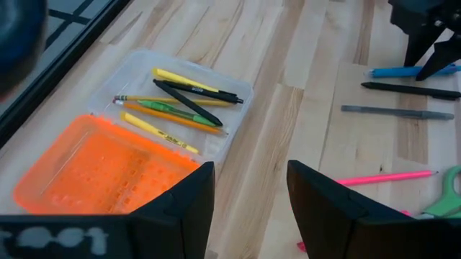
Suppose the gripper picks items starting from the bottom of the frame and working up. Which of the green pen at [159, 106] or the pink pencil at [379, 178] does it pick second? the green pen
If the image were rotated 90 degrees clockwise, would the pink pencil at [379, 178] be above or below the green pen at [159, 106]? below
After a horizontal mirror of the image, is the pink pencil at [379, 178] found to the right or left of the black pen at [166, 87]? left
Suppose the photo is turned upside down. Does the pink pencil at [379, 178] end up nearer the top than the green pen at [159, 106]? yes
